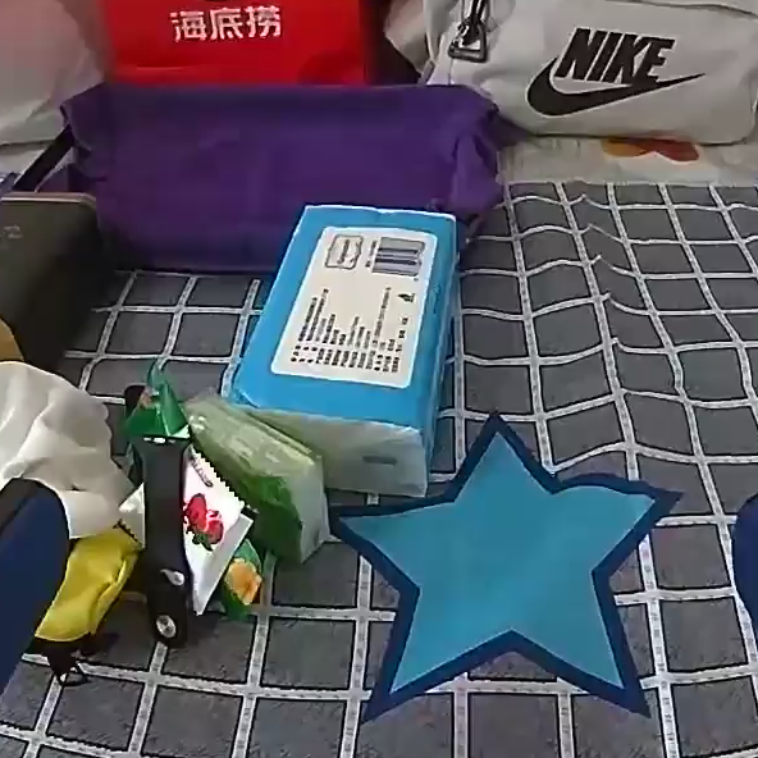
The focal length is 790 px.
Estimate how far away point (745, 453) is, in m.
0.370
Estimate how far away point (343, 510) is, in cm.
35.5
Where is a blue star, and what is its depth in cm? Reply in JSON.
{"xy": [507, 562], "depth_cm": 32.6}
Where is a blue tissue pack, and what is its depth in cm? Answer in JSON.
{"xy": [343, 360], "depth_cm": 35.9}
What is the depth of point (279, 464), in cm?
31.3
